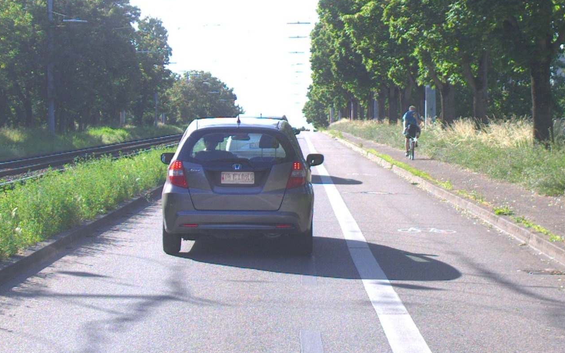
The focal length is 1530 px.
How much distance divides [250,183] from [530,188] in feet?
46.8

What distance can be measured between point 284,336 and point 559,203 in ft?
47.4

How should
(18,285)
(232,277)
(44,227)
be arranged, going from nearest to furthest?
(18,285), (232,277), (44,227)

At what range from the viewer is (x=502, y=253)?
1787 cm

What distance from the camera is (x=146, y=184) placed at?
26.4 meters

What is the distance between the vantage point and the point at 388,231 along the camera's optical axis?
20.7m

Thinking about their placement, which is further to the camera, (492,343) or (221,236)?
(221,236)

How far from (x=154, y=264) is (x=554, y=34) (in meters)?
22.8

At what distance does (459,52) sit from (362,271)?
3485 cm

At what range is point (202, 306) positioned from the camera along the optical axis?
1245cm

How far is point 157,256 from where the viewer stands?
53.6 ft

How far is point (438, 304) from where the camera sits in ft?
42.0

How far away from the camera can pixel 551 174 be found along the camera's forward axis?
2919cm

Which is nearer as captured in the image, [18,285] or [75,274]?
[18,285]

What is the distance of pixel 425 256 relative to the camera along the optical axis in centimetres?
1714

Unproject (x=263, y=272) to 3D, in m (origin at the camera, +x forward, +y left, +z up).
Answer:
(15.23, 0.19, -0.94)

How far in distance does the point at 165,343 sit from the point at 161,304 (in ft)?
7.33

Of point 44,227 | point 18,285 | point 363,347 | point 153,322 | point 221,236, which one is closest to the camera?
point 363,347

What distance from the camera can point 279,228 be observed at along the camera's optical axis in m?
15.9

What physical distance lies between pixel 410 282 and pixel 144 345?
187 inches

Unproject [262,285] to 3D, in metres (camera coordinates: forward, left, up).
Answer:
(14.07, 0.19, -1.00)

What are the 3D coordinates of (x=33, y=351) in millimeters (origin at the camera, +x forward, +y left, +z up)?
(9930, 1622, -1135)

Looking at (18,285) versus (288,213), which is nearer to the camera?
(18,285)
